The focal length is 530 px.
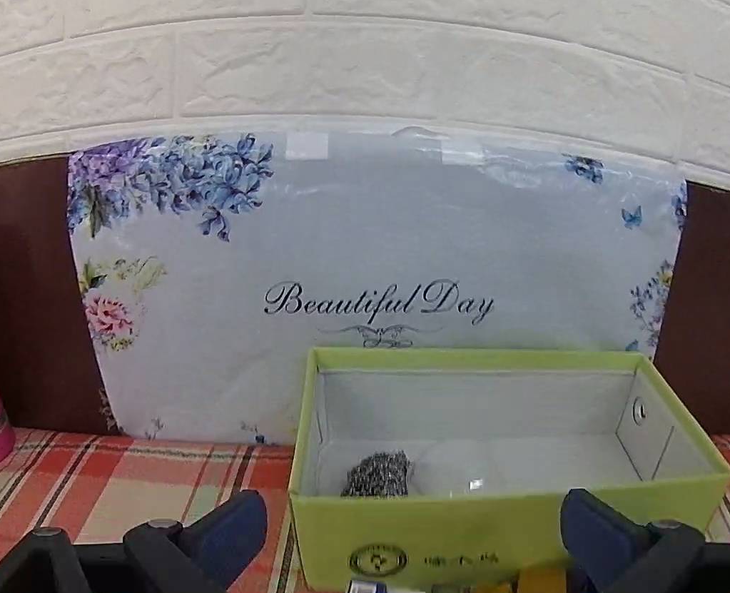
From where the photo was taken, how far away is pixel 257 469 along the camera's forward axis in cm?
40.0

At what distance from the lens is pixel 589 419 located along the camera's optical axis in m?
0.42

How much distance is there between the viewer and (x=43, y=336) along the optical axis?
1.326 ft

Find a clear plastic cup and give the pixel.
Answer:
[462, 469]

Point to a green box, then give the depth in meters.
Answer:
(691,480), 0.258 meters

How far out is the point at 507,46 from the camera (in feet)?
1.13

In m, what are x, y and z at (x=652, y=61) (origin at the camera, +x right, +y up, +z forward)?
(0.215, 0.191, 0.340)

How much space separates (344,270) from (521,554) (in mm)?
227

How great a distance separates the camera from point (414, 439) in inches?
16.74

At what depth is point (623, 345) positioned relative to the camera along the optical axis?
0.40m

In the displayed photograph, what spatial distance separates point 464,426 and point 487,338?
0.08m

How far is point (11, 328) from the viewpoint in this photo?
0.40 m

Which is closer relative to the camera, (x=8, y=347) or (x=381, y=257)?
(x=381, y=257)

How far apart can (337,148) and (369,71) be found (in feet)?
0.20

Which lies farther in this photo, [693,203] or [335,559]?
[693,203]

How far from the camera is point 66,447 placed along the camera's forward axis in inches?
16.26

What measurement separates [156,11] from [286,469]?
0.37 meters

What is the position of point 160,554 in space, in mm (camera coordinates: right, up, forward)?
(-37, -44, 80)

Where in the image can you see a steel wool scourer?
[377,474]

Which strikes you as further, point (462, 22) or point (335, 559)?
point (462, 22)
